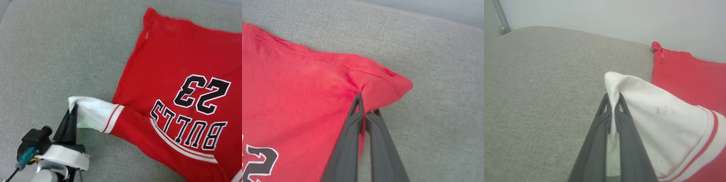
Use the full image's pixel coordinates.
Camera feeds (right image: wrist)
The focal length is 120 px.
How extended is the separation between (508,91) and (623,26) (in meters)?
0.472

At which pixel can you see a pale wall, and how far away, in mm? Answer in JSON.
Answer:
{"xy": [634, 20], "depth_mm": 481}

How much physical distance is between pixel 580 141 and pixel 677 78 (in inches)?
8.64

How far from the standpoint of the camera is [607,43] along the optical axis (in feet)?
1.101

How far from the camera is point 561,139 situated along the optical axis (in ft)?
0.495

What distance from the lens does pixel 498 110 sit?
0.566 ft

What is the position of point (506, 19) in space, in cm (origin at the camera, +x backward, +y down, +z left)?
(-61.3, -34.4, 47.5)

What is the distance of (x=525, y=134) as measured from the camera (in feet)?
0.504

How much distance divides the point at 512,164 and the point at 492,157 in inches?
0.97

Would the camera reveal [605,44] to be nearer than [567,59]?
No

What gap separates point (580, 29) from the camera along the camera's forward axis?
56.0cm

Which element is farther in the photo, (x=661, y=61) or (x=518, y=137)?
(x=661, y=61)

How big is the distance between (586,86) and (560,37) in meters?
0.203

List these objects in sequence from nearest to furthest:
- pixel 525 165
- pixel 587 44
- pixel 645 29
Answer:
pixel 525 165
pixel 587 44
pixel 645 29

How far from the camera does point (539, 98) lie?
0.188 m

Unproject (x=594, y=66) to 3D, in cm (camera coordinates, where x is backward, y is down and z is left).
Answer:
(-24.7, -4.9, 2.1)

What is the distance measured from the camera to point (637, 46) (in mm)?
343

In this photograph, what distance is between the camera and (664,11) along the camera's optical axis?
0.434m
